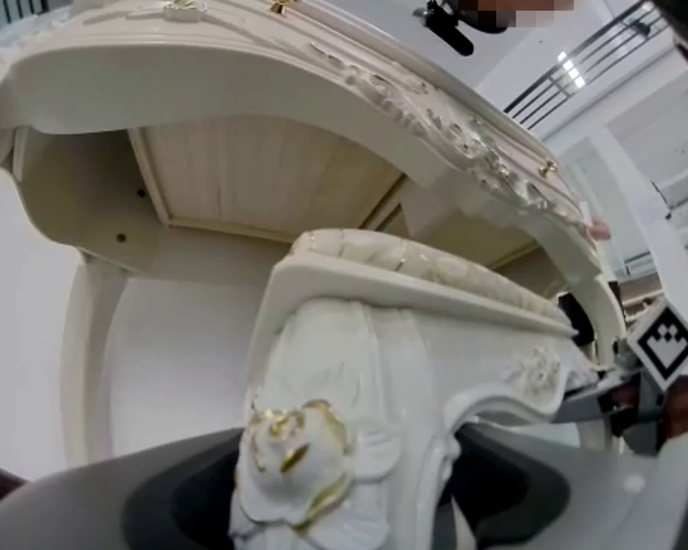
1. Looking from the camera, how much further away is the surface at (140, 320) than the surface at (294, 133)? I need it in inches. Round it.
3
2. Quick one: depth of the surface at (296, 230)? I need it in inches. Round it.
15
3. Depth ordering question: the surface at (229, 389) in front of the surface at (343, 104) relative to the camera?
nope
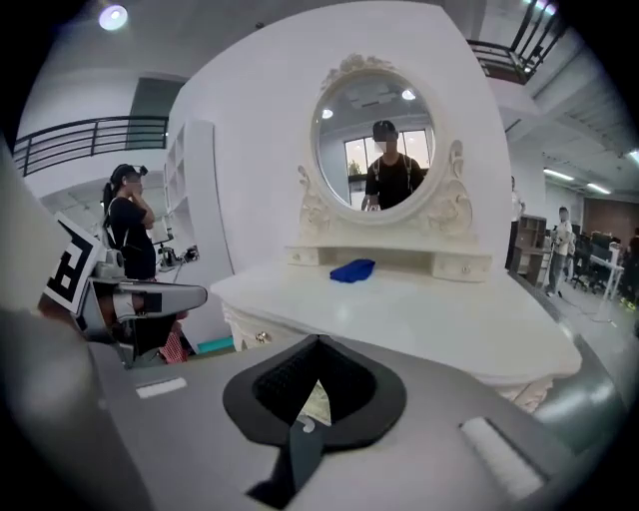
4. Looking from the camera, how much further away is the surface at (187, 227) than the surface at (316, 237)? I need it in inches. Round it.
11
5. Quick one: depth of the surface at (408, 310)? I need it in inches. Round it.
10
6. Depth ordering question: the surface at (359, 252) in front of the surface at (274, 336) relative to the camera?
nope
